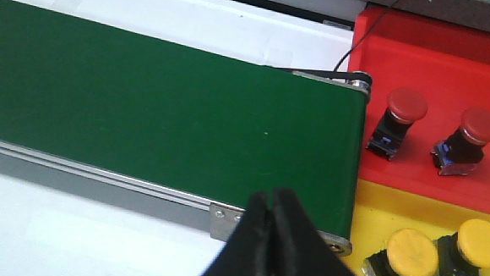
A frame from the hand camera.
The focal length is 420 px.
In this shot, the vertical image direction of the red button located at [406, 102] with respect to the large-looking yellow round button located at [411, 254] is up.
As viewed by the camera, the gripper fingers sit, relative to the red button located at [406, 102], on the left.
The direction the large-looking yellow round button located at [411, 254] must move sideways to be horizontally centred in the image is left.
